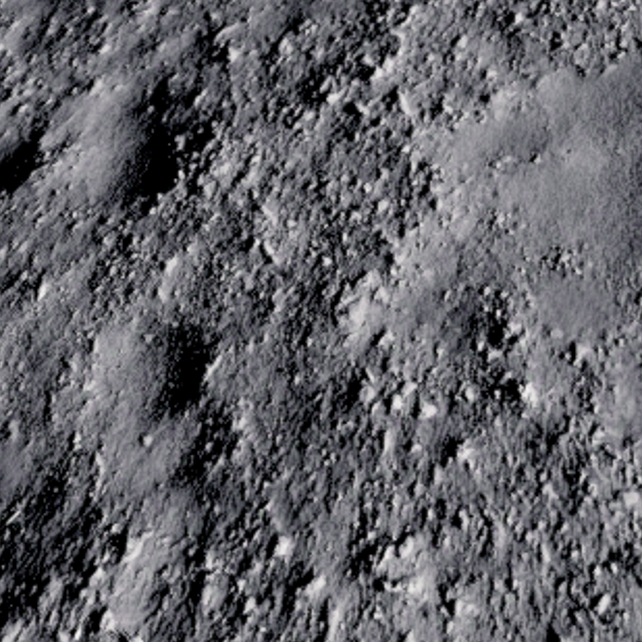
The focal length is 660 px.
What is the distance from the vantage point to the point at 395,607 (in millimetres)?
2612

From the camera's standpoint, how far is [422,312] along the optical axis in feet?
9.91

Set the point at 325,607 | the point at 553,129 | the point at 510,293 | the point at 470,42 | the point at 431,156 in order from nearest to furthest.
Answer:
1. the point at 325,607
2. the point at 510,293
3. the point at 553,129
4. the point at 431,156
5. the point at 470,42

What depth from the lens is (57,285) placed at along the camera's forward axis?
387cm

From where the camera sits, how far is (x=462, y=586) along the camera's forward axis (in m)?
2.55

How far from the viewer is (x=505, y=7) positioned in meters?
3.59

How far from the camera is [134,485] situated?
10.5ft

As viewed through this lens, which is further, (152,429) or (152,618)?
(152,429)

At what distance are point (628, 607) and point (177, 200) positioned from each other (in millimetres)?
2883

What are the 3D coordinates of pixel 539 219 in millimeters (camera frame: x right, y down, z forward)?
(1031, -477, 2986)

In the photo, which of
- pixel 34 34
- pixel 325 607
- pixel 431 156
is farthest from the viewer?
pixel 34 34

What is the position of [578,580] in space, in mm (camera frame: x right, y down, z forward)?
(913, 890, 2399)

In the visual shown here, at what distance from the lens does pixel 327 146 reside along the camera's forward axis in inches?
143

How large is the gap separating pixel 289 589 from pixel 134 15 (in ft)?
12.9

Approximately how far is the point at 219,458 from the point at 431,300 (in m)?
1.12

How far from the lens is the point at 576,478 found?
8.27ft

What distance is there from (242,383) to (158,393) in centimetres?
40

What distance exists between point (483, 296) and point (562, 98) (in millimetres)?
1201

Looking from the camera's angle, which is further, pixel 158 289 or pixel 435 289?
pixel 158 289

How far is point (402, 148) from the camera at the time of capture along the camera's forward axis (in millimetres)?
3437

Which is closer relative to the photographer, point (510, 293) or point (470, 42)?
point (510, 293)

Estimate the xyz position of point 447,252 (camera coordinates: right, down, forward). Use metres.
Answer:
(0.61, -0.33, 3.09)

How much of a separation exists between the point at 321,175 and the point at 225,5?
179 cm
